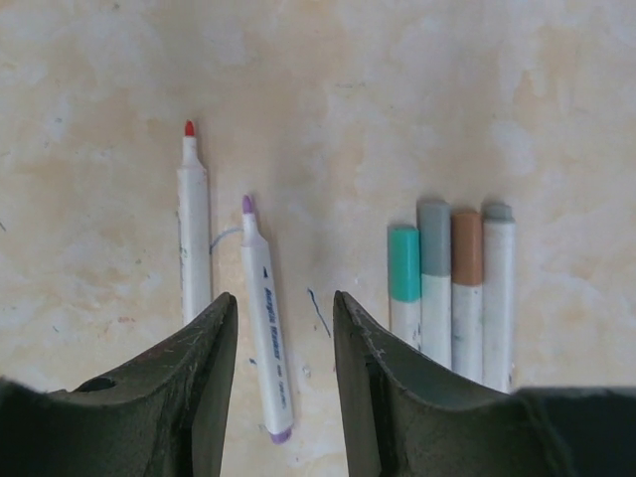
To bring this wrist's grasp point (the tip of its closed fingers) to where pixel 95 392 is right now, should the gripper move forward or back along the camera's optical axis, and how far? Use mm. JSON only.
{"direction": "back", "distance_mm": 83}

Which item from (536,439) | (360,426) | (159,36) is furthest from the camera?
(159,36)

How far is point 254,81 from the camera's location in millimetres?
181

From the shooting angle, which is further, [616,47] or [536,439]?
[616,47]

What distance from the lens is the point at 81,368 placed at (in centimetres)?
19.8

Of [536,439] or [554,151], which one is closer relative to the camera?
[536,439]

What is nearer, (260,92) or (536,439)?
(536,439)

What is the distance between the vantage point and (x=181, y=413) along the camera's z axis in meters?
0.069

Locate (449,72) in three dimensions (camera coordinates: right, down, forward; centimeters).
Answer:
(5.4, -6.9, 18.1)

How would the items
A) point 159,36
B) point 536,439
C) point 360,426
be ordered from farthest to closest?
point 159,36 → point 360,426 → point 536,439

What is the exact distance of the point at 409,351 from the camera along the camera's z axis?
3.74 inches

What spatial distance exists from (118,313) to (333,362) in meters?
0.102

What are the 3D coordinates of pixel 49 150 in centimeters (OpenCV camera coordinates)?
(-12.0, -3.9, 18.5)

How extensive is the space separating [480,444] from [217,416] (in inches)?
3.04

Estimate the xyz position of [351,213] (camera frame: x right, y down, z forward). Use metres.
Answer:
(0.014, -0.011, 0.188)

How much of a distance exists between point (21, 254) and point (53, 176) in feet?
0.132

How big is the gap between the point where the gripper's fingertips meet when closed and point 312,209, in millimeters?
53

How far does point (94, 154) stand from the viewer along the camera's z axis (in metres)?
0.185

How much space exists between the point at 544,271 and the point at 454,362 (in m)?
0.056

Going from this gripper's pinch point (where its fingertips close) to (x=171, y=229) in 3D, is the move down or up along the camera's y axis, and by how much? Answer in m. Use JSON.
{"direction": "up", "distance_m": 0.026}

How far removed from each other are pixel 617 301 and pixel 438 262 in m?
0.084

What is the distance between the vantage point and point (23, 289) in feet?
0.634

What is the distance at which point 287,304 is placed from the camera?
19.4 centimetres

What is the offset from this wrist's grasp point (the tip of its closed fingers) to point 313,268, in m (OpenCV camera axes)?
(0.009, -0.008, 0.043)

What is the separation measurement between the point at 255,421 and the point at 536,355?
132mm

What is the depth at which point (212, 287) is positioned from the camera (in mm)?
191

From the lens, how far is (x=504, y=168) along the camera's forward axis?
0.610 feet
